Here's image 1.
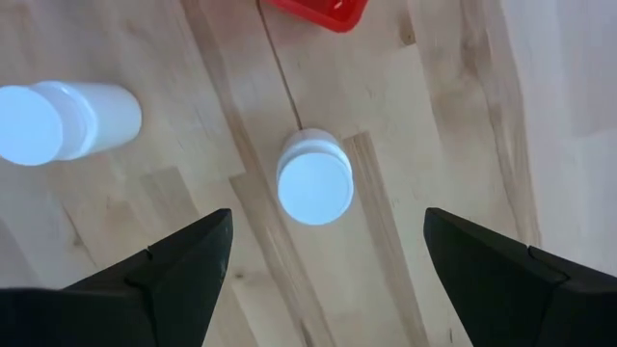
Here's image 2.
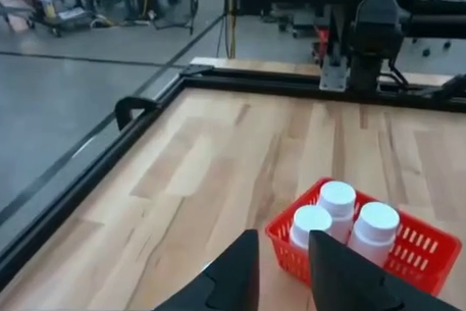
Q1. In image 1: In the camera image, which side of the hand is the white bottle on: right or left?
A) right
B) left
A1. B

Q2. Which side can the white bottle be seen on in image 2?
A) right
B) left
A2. A

